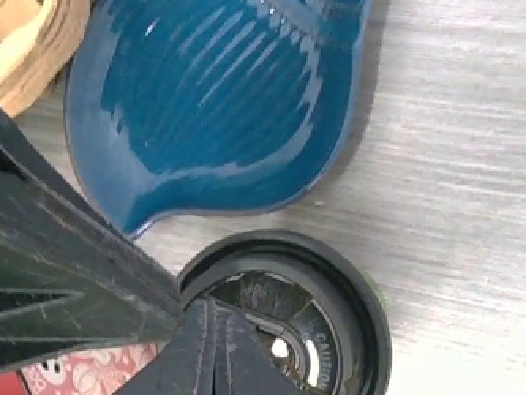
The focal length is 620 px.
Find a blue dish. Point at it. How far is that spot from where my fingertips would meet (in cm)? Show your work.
Where the fingertips would meet: at (215, 323), depth ≈ 14.9 cm
Blue dish: at (215, 71), depth ≈ 33.5 cm
Ahead = object depth - fingertip depth = 33.5 - 14.9 = 18.6 cm
Right of the fingertips ≈ -0.3 cm
Down from the fingertips ≈ -11.4 cm
Distance = √(ahead² + right² + down²) = √(18.6² + (-0.3)² + (-11.4)²) = 21.8 cm
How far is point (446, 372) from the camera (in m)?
0.308
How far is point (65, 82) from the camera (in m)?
0.382
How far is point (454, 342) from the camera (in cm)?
30.6
